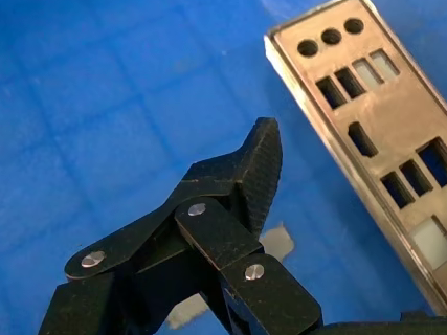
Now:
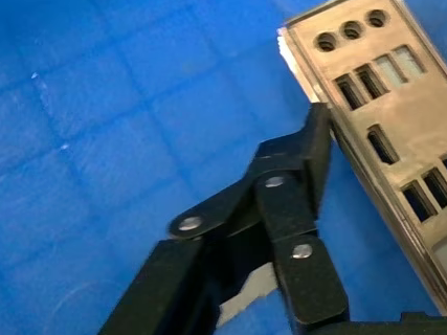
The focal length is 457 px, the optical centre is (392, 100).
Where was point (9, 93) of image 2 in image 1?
[3, 88]
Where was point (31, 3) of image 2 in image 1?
[25, 3]
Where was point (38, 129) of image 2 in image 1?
[31, 122]
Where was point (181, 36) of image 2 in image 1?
[172, 36]
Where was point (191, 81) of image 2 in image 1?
[181, 78]
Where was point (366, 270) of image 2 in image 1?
[350, 253]
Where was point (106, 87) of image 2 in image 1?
[99, 83]
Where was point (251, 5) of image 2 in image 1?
[240, 9]
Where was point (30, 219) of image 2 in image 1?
[23, 207]
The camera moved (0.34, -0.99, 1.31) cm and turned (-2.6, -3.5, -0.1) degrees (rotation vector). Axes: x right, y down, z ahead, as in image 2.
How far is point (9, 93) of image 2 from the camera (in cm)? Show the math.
Same point in image 1: (3, 88)
Lens distortion: too large to triangulate
Depth by eye: about 16.1 cm
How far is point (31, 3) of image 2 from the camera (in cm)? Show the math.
Same point in image 1: (25, 3)
Lens distortion: too large to triangulate
Depth by eye: about 17.5 cm
